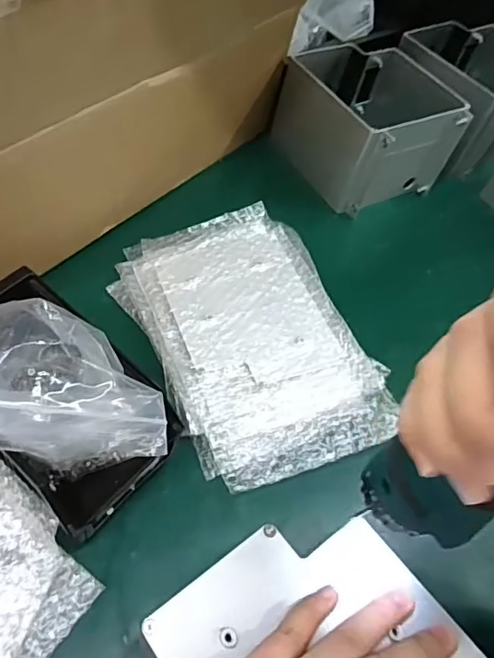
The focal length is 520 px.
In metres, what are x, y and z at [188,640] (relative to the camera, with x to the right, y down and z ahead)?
(-0.030, 0.146, 0.242)

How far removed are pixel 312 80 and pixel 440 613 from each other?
487 millimetres

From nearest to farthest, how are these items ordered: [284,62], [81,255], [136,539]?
1. [136,539]
2. [81,255]
3. [284,62]

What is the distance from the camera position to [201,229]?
1.733 ft

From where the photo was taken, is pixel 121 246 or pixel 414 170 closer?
pixel 121 246

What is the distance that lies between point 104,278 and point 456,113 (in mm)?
398

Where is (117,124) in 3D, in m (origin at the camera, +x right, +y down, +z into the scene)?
(-0.108, -0.165, 0.409)

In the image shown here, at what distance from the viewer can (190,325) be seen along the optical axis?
44.6 cm

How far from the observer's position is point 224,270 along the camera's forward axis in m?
0.484

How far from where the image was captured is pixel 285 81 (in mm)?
595

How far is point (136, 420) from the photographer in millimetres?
291

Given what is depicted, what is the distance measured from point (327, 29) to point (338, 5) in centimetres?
2.7

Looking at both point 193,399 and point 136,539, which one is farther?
point 193,399

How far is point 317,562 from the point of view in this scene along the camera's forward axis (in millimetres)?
275

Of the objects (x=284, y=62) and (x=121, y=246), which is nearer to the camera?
(x=121, y=246)

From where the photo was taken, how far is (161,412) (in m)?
0.295

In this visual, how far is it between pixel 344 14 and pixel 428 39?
0.367ft

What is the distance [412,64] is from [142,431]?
528 mm

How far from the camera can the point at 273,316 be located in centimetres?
46.7

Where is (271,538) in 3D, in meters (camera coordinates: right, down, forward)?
(0.009, 0.110, 0.279)

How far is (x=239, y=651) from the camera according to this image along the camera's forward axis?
244mm

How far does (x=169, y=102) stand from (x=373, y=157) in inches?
8.33

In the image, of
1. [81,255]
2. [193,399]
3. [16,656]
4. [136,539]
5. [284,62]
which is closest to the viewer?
[16,656]
